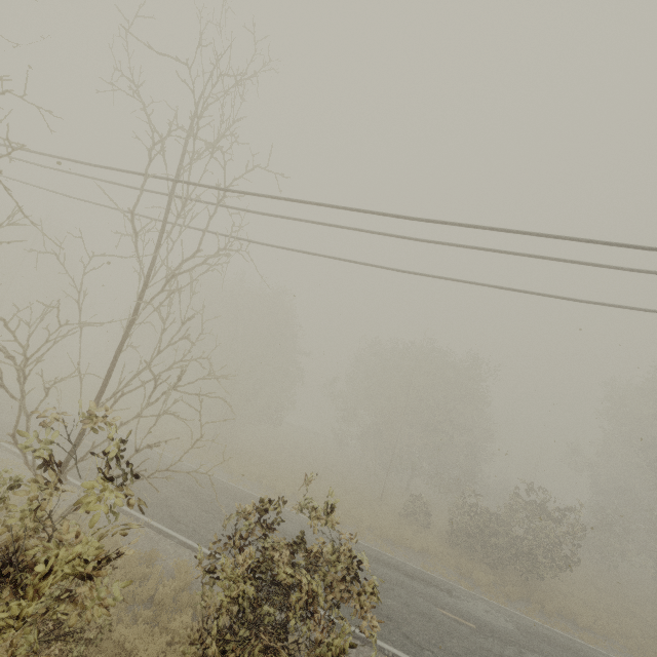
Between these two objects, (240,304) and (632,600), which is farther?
(240,304)

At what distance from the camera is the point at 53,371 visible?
114ft

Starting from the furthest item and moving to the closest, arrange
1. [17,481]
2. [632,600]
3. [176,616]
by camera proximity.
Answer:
1. [632,600]
2. [176,616]
3. [17,481]

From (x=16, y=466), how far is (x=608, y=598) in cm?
3381

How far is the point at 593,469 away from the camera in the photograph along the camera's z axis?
32438 millimetres

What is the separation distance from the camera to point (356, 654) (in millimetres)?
9914

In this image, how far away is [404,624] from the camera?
38.5 ft

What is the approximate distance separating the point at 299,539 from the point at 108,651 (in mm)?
5738

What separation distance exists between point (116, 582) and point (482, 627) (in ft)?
51.2

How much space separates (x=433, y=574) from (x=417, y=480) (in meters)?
26.7

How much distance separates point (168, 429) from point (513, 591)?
2598 cm

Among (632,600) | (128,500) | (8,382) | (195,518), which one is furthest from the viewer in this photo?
(8,382)

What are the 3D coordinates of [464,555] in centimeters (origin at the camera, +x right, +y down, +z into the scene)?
(863, 1443, 2084)

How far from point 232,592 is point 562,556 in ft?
68.5

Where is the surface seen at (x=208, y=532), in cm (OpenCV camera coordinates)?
(-494, 842, 1357)

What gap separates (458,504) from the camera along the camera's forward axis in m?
22.2

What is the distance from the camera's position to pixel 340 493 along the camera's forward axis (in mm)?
25672

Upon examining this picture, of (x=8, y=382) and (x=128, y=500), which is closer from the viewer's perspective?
(x=128, y=500)

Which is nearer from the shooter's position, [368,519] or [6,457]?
[6,457]
